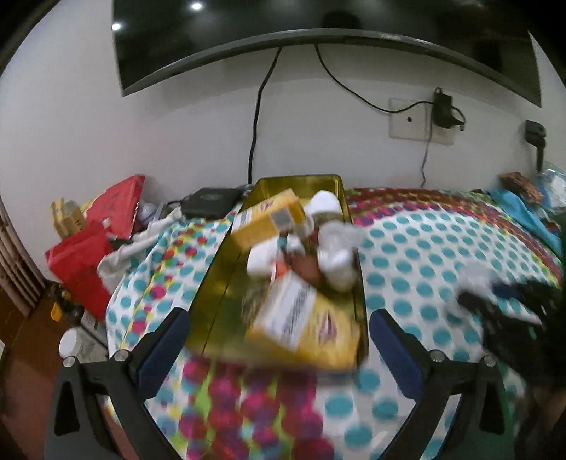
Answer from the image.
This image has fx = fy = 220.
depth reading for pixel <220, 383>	173 mm.
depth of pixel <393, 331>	80 mm.
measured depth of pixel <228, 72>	320 mm.
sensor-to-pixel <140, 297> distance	279 mm.
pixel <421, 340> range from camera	174 mm.
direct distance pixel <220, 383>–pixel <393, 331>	170 mm.
